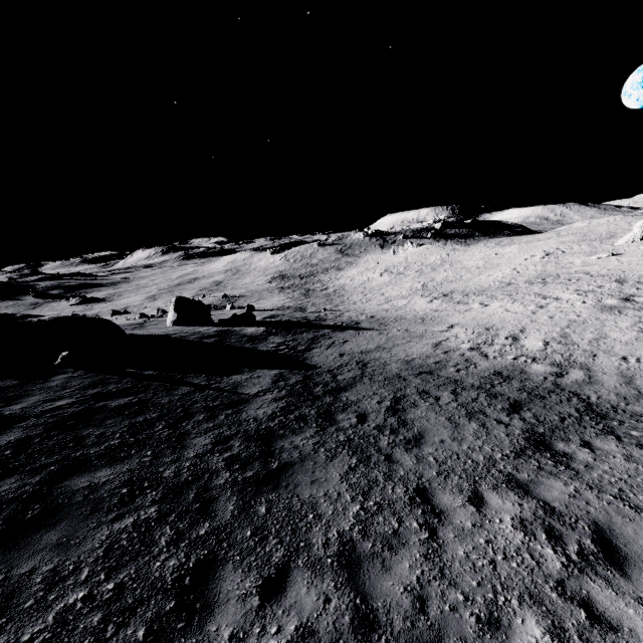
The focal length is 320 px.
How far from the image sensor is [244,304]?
5700 centimetres

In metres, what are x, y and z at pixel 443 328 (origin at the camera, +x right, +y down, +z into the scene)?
(8.75, 0.47, 23.05)

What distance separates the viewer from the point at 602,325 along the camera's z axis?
17812mm

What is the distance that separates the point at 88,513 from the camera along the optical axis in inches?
214

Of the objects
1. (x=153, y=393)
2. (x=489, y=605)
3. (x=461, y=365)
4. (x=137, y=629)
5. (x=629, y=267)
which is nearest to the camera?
(x=137, y=629)

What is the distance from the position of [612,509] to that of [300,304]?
4497 centimetres

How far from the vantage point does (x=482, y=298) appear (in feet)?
104

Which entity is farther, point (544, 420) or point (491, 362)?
point (491, 362)

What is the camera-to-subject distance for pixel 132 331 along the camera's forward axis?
22828 mm

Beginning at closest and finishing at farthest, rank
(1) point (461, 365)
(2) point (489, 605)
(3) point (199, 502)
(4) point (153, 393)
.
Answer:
1. (2) point (489, 605)
2. (3) point (199, 502)
3. (4) point (153, 393)
4. (1) point (461, 365)

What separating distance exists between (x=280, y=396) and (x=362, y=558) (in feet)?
22.4

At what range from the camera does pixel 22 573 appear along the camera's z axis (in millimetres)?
4320

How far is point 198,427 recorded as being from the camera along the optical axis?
8.74 m

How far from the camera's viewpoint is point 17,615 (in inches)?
150

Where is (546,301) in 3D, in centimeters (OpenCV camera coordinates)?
(1759, -153, 2519)

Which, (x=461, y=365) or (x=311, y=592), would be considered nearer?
(x=311, y=592)

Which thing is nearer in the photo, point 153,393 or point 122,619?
point 122,619

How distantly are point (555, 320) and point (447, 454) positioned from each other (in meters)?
17.1

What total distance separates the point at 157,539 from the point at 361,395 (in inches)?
308

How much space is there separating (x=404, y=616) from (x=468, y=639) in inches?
29.4

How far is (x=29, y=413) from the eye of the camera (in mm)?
8805

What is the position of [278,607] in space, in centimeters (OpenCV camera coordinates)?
(-55, 368, 414)

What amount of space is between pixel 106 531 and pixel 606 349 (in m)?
19.4
